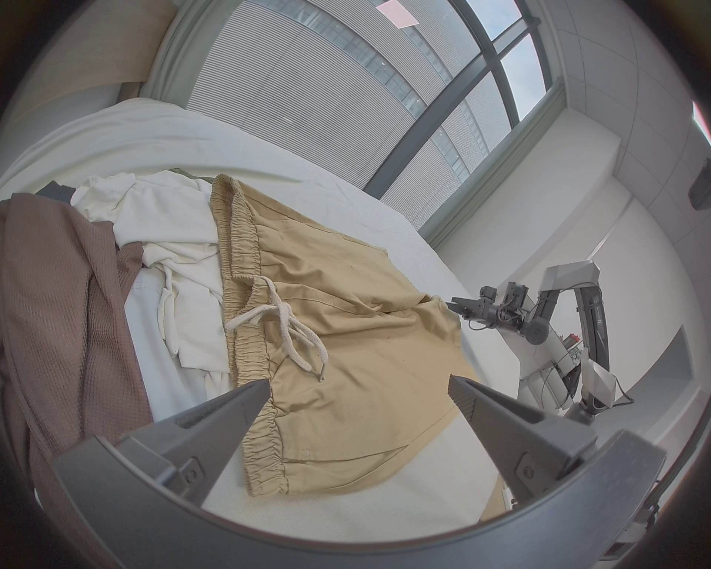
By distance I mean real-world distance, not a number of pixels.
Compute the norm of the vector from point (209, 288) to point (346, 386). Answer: Somewhere around 6.8 in.
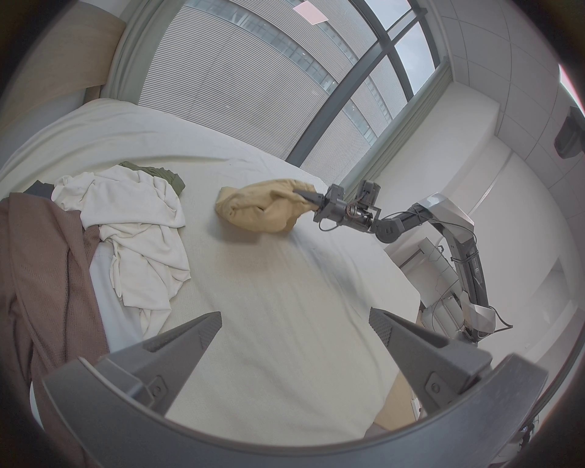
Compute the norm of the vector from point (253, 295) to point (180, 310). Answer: Somewhere around 4.9 in.
